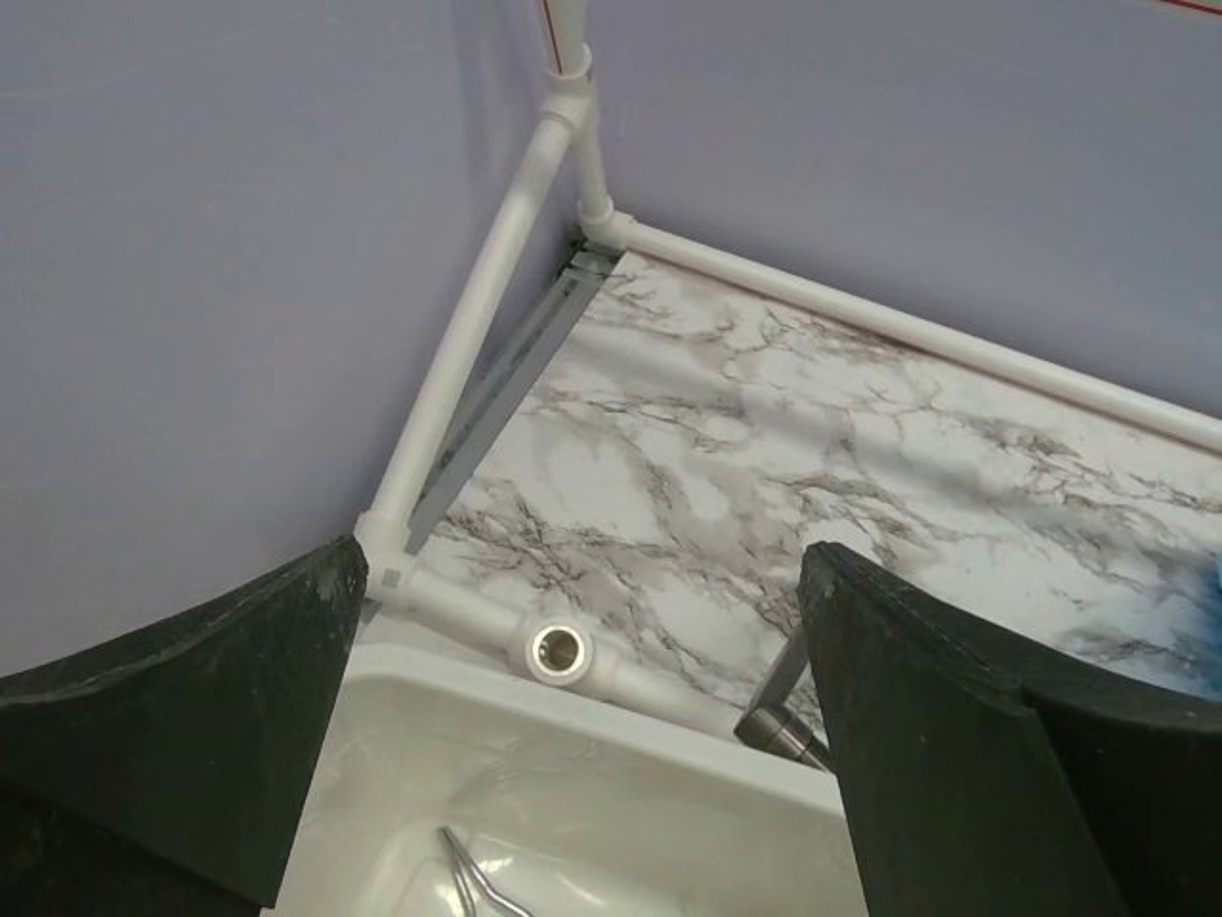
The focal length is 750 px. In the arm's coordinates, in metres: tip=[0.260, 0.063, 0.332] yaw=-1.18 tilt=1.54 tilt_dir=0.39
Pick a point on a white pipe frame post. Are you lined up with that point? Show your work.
White pipe frame post: at (447, 606)
Going straight down, the gripper lands at: (537, 867)
Offset right in the picture ≈ -0.064 m
Offset up in the picture ≈ 0.138 m
Picture right, in the arm's axes = (cos(yaw), sin(yaw)) = (cos(-1.18), sin(-1.18)) = (0.381, -0.925)
Picture up, in the arm's axes = (-sin(yaw), cos(yaw)) = (0.925, 0.381)
Move = offset right * picture right + offset up * picture up = -0.064 * (0.381, -0.925) + 0.138 * (0.925, 0.381) = (0.103, 0.112) m
Goal = tip + move = (0.260, 0.063) + (0.103, 0.112) = (0.363, 0.175) m
Distance to move = sqrt(0.103^2 + 0.112^2) = 0.152 m
Lined up (within 0.02 m)? 0.152 >= 0.02, so no
